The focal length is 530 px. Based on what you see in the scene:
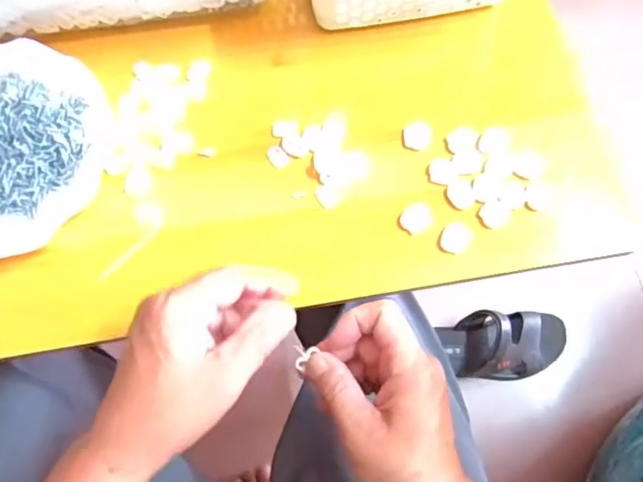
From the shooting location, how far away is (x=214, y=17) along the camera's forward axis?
1.542 feet

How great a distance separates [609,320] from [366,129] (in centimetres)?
72.6

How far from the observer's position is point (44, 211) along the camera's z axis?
1.333ft

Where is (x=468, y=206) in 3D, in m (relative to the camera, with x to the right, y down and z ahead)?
(0.117, -0.027, 0.409)

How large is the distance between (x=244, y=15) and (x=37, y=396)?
0.371 meters

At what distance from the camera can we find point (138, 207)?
419 millimetres

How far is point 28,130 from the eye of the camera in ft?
1.373

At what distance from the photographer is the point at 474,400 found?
41.57 inches

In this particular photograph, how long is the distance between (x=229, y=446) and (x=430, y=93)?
1.438 feet

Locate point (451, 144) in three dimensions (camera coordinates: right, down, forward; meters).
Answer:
(0.107, -0.079, 0.425)

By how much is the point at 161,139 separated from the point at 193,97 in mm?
47

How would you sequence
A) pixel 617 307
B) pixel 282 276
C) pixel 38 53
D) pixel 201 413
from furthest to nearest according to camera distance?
pixel 617 307 > pixel 38 53 > pixel 282 276 > pixel 201 413

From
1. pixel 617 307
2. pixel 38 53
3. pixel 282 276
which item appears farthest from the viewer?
pixel 617 307

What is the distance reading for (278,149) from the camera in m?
0.429

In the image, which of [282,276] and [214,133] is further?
[214,133]

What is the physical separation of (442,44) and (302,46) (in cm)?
12.2

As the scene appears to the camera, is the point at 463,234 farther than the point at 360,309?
Yes

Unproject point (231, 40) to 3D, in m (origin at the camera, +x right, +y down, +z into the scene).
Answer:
(-0.078, -0.176, 0.462)

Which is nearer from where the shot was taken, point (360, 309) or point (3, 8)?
point (360, 309)

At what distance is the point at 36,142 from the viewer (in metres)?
0.416

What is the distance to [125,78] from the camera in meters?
0.442

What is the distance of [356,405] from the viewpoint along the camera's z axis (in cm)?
32.0

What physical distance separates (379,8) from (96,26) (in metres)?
0.241
